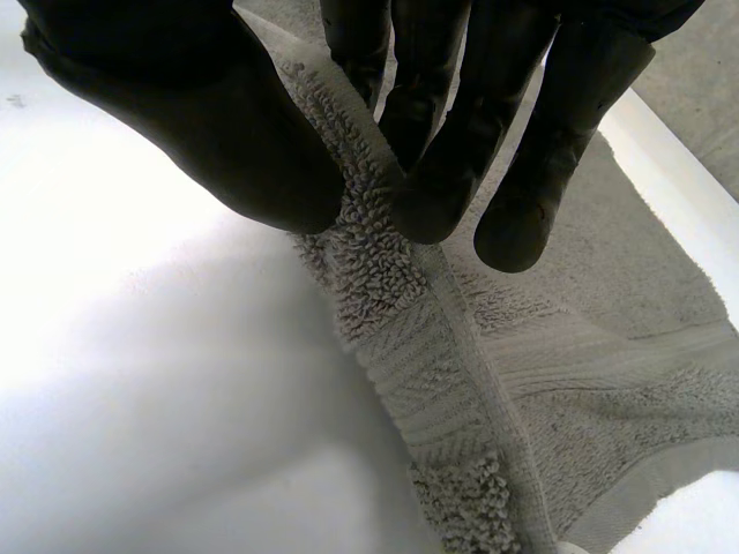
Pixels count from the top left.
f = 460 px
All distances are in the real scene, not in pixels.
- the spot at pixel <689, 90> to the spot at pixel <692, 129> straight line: 5.3 cm
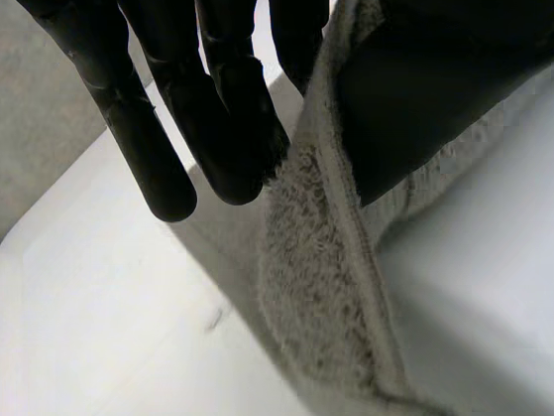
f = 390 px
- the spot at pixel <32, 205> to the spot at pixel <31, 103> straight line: 18.3 cm
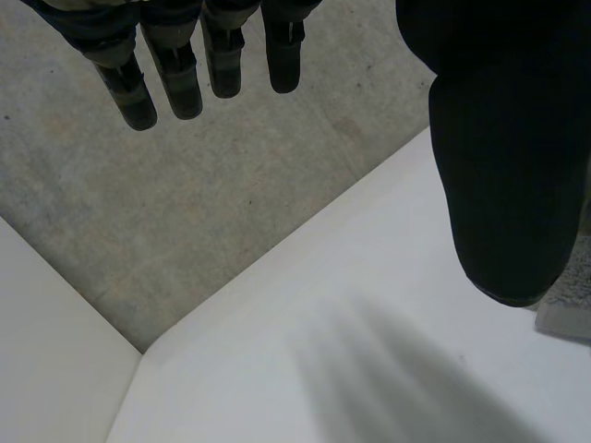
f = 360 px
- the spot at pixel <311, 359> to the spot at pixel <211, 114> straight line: 50.0 cm
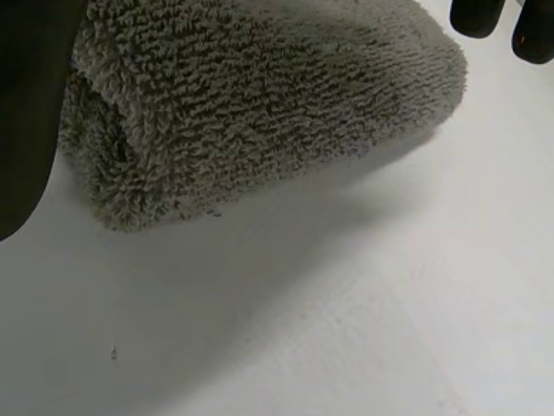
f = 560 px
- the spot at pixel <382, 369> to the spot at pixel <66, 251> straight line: 9.9 cm
